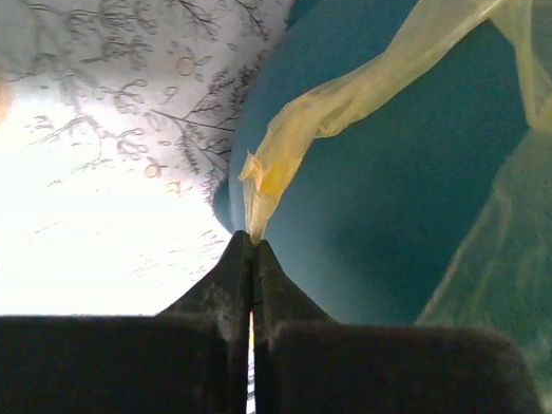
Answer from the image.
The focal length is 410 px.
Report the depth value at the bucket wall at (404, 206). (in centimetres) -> 11.9cm
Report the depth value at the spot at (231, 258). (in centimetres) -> 11.9cm
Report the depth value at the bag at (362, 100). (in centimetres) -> 12.9cm
